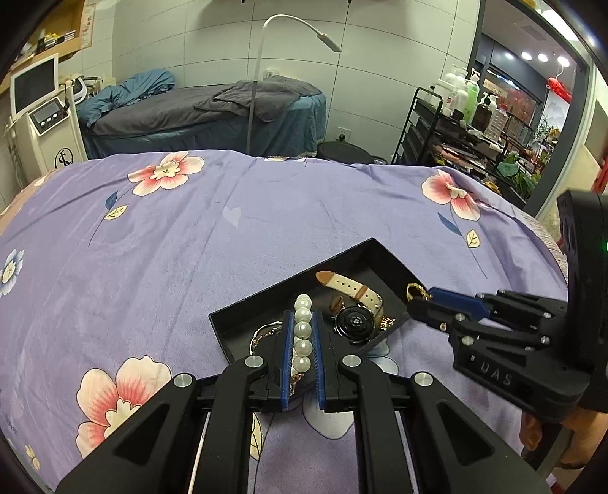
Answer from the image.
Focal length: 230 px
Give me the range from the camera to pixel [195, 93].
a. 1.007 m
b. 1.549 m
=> a. 1.007 m
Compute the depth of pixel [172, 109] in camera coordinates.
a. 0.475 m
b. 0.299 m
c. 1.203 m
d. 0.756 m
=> d. 0.756 m
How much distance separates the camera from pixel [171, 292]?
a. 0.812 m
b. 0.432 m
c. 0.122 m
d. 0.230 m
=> d. 0.230 m
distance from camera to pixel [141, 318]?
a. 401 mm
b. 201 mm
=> b. 201 mm
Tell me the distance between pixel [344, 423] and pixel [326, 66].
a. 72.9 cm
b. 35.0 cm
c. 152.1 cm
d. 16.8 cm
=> c. 152.1 cm
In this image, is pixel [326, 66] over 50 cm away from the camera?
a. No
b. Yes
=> b. Yes
